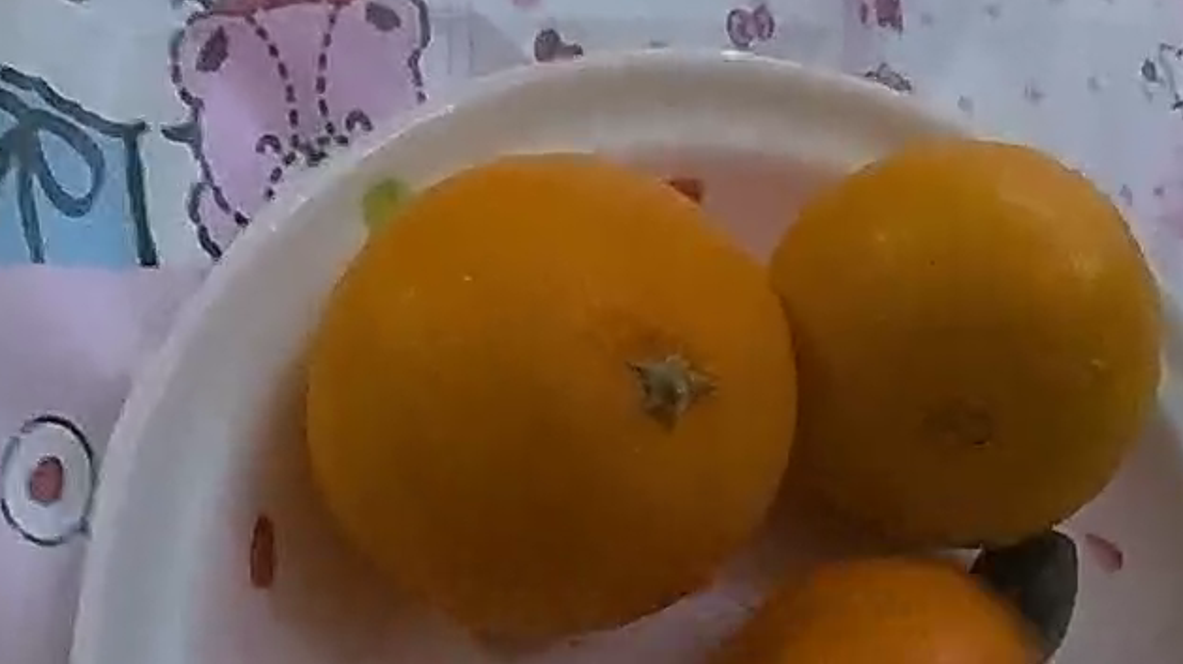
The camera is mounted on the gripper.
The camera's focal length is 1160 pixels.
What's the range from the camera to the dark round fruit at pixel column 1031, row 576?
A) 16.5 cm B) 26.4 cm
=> A) 16.5 cm
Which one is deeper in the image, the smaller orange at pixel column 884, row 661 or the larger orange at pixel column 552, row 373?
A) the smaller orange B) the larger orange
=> A) the smaller orange
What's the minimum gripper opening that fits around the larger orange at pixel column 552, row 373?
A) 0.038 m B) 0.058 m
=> B) 0.058 m
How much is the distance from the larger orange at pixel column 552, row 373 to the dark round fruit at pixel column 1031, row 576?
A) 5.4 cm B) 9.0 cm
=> B) 9.0 cm
